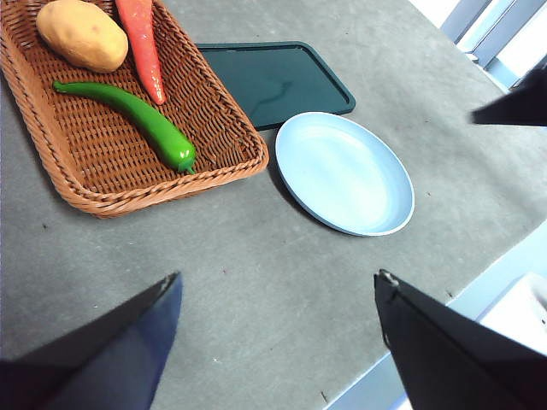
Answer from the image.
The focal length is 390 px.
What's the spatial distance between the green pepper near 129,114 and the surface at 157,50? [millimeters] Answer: 114 mm.
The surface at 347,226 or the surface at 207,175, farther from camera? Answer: The surface at 347,226.
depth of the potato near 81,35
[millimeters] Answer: 385 mm.
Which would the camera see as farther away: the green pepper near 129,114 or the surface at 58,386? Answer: The green pepper near 129,114.
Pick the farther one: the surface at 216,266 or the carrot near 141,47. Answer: The carrot near 141,47.
